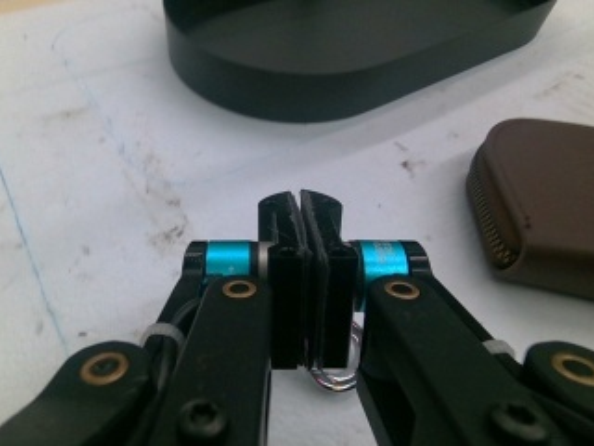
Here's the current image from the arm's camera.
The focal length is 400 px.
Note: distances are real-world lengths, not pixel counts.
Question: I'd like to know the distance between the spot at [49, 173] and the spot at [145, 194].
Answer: approx. 48 mm

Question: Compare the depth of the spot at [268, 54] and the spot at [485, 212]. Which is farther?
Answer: the spot at [268, 54]

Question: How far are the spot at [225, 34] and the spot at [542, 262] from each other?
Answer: approx. 223 mm

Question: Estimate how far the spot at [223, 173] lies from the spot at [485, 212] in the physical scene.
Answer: approx. 114 mm

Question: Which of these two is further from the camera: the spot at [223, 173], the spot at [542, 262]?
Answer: the spot at [223, 173]

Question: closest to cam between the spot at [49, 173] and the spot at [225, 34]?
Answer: the spot at [49, 173]

